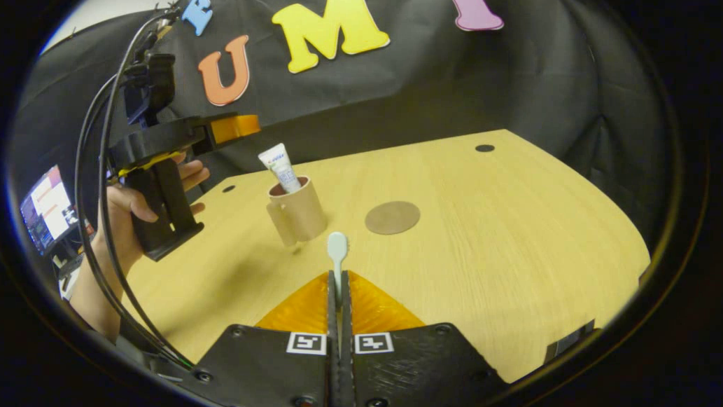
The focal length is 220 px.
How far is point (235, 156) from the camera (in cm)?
90.8
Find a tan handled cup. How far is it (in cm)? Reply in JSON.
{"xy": [295, 209], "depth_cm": 34.4}
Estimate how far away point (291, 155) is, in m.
0.83
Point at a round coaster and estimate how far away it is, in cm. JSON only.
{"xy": [394, 216], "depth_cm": 37.2}
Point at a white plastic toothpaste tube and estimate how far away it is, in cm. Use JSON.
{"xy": [279, 169], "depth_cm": 34.6}
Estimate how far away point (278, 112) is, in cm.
76.7
